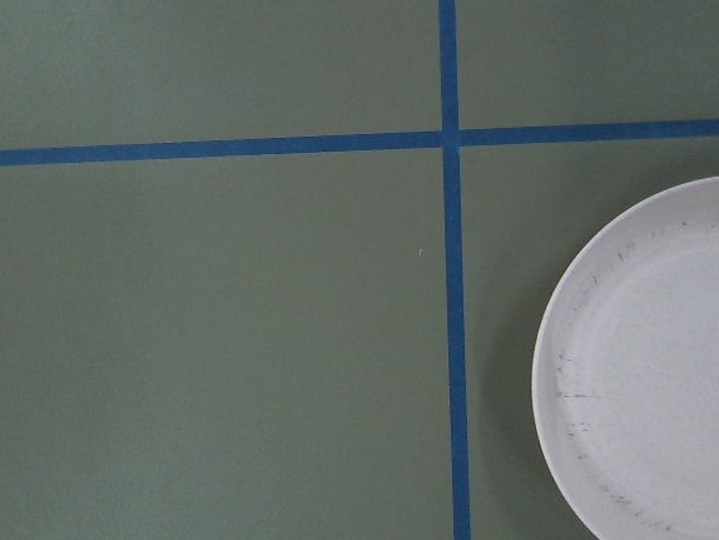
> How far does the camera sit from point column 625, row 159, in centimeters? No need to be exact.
34 centimeters
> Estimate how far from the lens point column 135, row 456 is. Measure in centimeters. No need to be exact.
36 centimeters
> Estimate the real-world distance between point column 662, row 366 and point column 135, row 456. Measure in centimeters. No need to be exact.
32 centimeters
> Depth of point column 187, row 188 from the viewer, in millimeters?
358 millimeters
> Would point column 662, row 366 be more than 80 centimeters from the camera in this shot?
no
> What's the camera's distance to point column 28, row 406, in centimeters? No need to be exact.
36 centimeters
